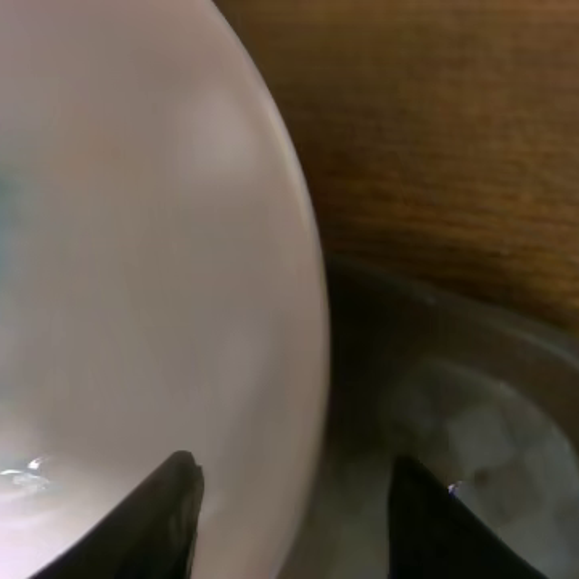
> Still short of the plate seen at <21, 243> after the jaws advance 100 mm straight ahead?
Nope.
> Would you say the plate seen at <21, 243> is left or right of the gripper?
To bring the tool in line with the plate seen at <21, 243>, nudge it left.
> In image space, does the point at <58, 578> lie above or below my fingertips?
In the image, the point at <58, 578> is below the fingertips.
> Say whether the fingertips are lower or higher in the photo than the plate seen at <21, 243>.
In the photo, the fingertips appear lower than the plate seen at <21, 243>.
